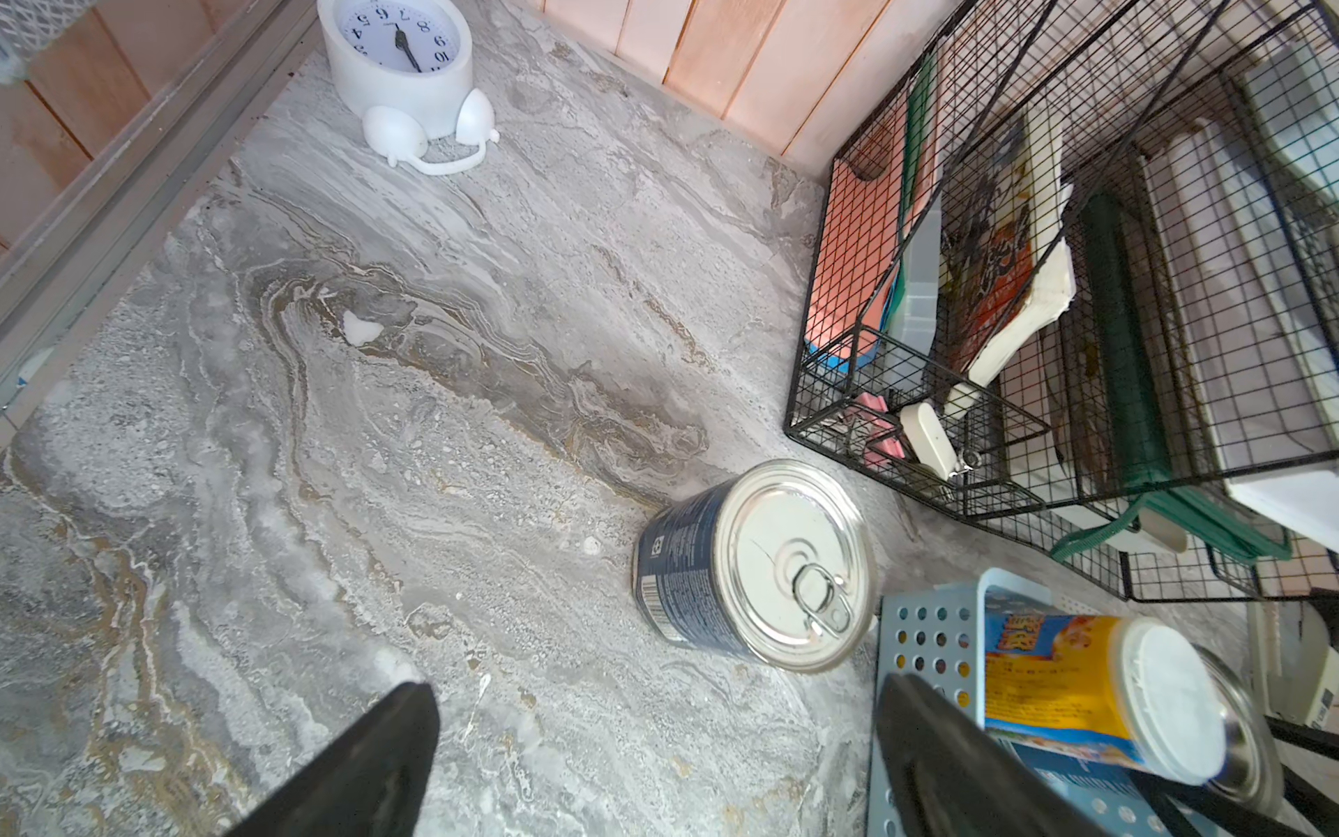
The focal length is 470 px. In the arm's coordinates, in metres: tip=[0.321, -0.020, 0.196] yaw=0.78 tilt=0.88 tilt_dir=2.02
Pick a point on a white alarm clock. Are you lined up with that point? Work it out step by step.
White alarm clock: at (397, 44)
Spot straight below the gripper: (535, 643)
Gap right in the picture: about -0.118 m
Gap up in the picture: about 0.332 m
Picture right, in the arm's axes = (cos(yaw), sin(yaw)) = (cos(0.78), sin(0.78)) = (0.711, 0.703)
Picture up, in the arm's axes = (-sin(yaw), cos(yaw)) = (-0.703, 0.711)
Move = gap right * picture right + gap up * picture up = -0.118 * (0.711, 0.703) + 0.332 * (-0.703, 0.711) = (-0.317, 0.153) m
Target = tip + move = (0.321, -0.020) + (-0.317, 0.153) = (0.004, 0.133) m
Distance to move = sqrt((-0.317)^2 + 0.153^2) = 0.352 m
Lined up (within 0.02 m)? 0.352 >= 0.02, so no
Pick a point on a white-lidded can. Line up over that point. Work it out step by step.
White-lidded can: at (755, 559)
Spot straight below the gripper: (535, 643)
Gap right in the picture: about 0.076 m
Gap up in the picture: about 0.033 m
Picture right, in the arm's axes = (cos(yaw), sin(yaw)) = (cos(0.78), sin(0.78)) = (0.711, 0.703)
Picture up, in the arm's axes = (-sin(yaw), cos(yaw)) = (-0.703, 0.711)
Move = gap right * picture right + gap up * picture up = 0.076 * (0.711, 0.703) + 0.033 * (-0.703, 0.711) = (0.031, 0.077) m
Target = tip + move = (0.321, -0.020) + (0.031, 0.077) = (0.352, 0.057) m
Distance to move = sqrt(0.031^2 + 0.077^2) = 0.083 m
Already lined up (within 0.02 m)? 0.083 >= 0.02, so no
